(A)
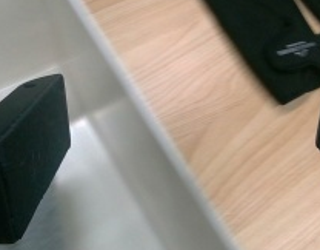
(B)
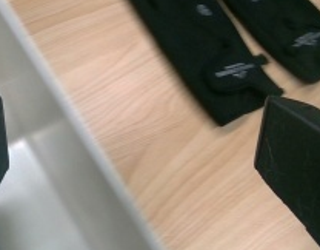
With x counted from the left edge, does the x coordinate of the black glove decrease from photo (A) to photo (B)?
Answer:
yes
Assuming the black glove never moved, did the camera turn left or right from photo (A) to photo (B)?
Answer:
right
